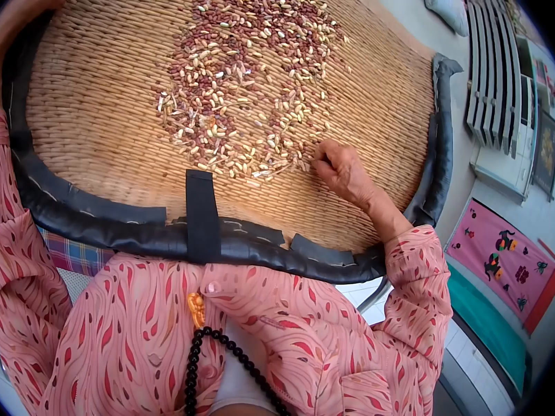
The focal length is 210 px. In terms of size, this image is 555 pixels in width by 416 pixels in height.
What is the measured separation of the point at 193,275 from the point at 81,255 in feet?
1.529

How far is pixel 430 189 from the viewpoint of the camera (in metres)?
0.324

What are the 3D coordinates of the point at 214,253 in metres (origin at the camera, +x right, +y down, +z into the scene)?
(-0.059, 0.043, 0.192)

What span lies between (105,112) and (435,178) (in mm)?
542

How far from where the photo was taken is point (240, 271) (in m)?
0.188

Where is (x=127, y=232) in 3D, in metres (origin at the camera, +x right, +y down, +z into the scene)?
(-0.131, 0.022, 0.153)

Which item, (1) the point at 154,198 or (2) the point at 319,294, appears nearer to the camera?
(2) the point at 319,294

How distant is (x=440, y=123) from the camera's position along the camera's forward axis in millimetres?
311

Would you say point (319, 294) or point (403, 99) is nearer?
point (319, 294)

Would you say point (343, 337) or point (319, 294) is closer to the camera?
point (343, 337)

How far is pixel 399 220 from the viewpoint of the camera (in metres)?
0.273

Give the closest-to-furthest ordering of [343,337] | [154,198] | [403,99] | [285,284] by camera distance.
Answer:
[343,337], [285,284], [154,198], [403,99]

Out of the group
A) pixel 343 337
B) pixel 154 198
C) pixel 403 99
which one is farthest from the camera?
pixel 403 99

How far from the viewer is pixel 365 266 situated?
0.299 meters

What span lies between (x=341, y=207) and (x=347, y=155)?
134mm

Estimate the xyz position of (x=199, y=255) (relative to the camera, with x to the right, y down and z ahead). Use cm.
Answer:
(-7.2, 4.4, 18.6)

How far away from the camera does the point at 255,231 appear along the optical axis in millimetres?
245

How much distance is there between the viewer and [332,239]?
0.371 metres

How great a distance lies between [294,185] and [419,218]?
23.8 centimetres

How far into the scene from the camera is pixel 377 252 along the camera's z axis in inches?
13.11

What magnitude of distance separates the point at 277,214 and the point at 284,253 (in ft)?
0.434

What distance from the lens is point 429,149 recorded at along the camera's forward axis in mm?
335

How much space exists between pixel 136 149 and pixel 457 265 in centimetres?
278.2
